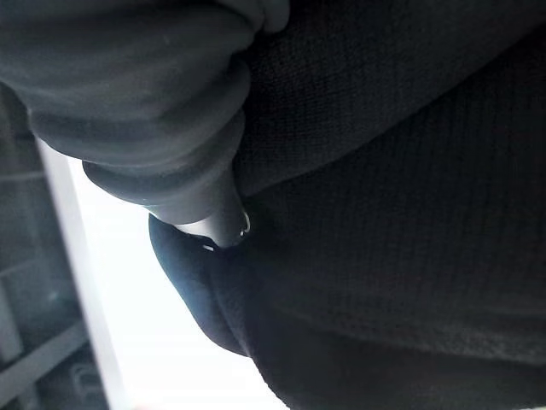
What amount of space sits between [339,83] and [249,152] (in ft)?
0.088

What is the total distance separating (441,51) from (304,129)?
0.124 feet

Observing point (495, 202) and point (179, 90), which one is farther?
point (495, 202)

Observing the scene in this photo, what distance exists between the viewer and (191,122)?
0.056 m

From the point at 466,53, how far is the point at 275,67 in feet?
0.159

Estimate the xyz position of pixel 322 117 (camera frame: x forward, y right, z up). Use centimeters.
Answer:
(6.3, 1.4, 2.4)

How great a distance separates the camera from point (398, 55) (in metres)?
0.064

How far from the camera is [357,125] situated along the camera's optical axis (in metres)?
0.065

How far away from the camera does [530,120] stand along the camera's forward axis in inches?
2.62

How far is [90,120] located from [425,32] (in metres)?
0.077

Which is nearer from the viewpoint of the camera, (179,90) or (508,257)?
(179,90)

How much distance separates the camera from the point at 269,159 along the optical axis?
0.069 m

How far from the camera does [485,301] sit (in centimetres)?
7.6

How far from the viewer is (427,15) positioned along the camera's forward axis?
6.1 centimetres

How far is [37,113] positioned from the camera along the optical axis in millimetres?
56

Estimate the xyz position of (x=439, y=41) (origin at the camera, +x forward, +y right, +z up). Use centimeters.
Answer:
(6.4, 4.2, 4.2)

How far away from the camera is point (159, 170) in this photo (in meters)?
0.063

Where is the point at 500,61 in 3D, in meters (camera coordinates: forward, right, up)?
(0.069, 0.061, 0.040)

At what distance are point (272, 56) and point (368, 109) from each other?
26 millimetres
